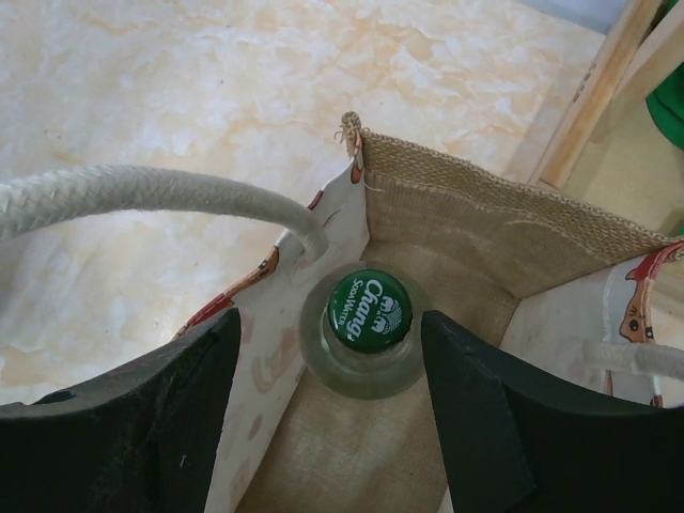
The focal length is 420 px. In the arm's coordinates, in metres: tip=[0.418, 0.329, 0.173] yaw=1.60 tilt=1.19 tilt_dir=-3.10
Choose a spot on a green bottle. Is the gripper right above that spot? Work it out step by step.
Green bottle: pixel (359, 323)
Spot straight below the gripper: (331, 316)
Error right in the picture ≈ 0.010 m
Error up in the picture ≈ -0.005 m
Picture right, in the arm's axes = (cos(yaw), sin(yaw)) = (cos(1.60), sin(1.60)) = (-0.029, 1.000)
Picture up, in the arm's axes = (-sin(yaw), cos(yaw)) = (-1.000, -0.029)
Move = error right * picture right + error up * picture up = 0.010 * (-0.029, 1.000) + (-0.005) * (-1.000, -0.029) = (0.005, 0.010) m
Target = tip + move = (0.418, 0.329) + (0.005, 0.010) = (0.423, 0.339) m
Distance to move = sqrt(0.005^2 + 0.010^2) = 0.011 m
Lined up (within 0.02 m)? 0.011 < 0.02, so yes
